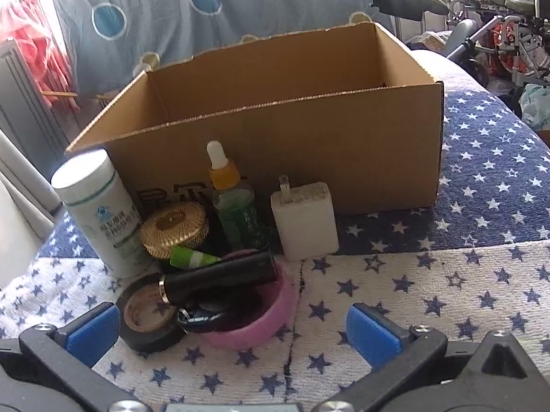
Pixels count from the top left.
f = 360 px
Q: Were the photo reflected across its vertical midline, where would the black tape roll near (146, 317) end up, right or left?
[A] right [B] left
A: [A]
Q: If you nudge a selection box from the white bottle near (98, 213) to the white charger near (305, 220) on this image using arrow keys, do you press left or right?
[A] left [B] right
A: [B]
